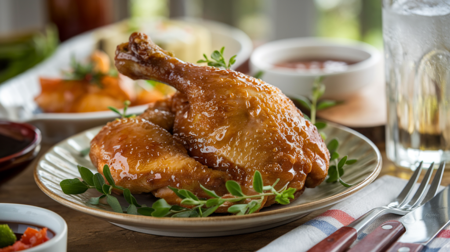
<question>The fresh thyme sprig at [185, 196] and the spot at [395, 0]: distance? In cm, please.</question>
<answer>about 23 centimetres</answer>
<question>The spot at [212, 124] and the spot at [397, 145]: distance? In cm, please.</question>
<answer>about 18 centimetres</answer>
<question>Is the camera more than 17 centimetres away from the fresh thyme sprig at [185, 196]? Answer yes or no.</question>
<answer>yes</answer>
